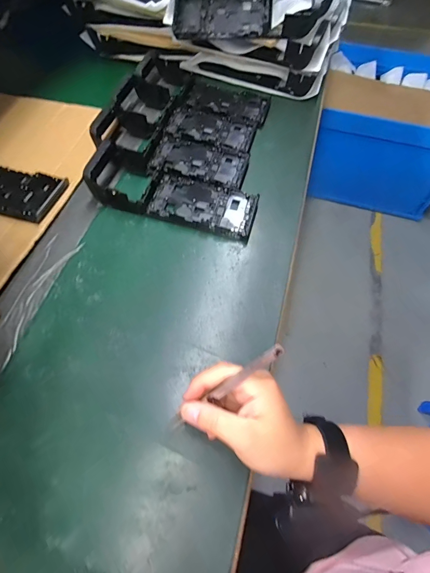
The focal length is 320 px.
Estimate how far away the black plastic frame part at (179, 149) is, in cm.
44.6
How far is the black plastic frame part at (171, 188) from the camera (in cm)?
40.9
